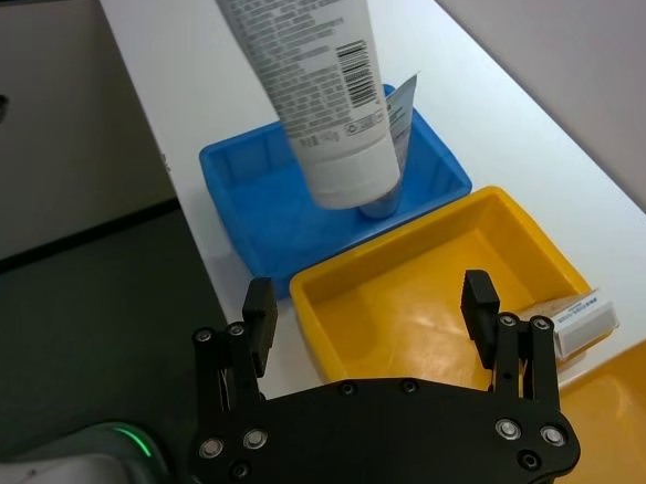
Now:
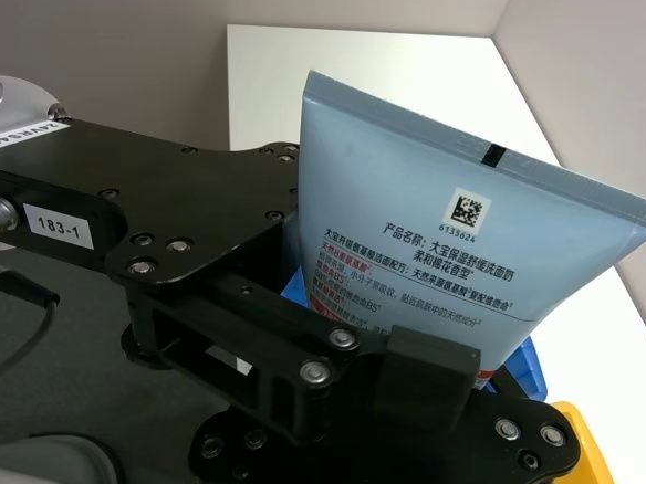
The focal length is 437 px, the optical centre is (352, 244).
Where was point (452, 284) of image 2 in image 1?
out of view
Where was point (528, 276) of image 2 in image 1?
out of view
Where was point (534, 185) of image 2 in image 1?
out of view
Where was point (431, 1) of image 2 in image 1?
out of view
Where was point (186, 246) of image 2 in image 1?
out of view
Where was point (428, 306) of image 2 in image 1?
out of view
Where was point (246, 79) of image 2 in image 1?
[126, 24]
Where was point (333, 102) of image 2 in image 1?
out of view
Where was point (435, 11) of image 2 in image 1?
out of view
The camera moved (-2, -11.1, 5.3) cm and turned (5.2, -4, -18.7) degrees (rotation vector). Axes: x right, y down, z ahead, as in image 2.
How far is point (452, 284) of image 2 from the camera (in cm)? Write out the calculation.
Match in image 1: out of view, so can't triangulate
Depth ≈ 9.8 cm
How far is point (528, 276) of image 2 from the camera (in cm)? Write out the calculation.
Match in image 1: out of view, so can't triangulate
Depth ≈ 9.4 cm
